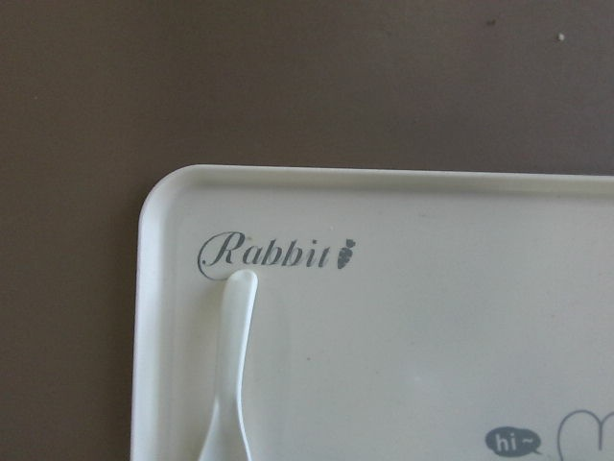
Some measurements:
Could you estimate how far the spot at pixel (x=72, y=142) is from the camera?
[A] 25.4 inches
[B] 10.1 inches
[C] 16.0 inches
Answer:
B
Measure the spot at pixel (x=78, y=382) to the spot at pixel (x=1, y=295), straight line.
[A] 1.3 inches
[B] 2.7 inches
Answer:
B
For this image, determine the depth of the spot at pixel (x=1, y=295).
[A] 10.2 inches
[B] 45.3 inches
[C] 21.5 inches
Answer:
A
What's the camera depth reading for the spot at pixel (x=78, y=382)?
[A] 10.0 inches
[B] 6.3 inches
Answer:
A
How far away from the viewer does the spot at pixel (x=300, y=84) sit?
[A] 4.1 inches
[B] 6.3 inches
[C] 9.7 inches
Answer:
C
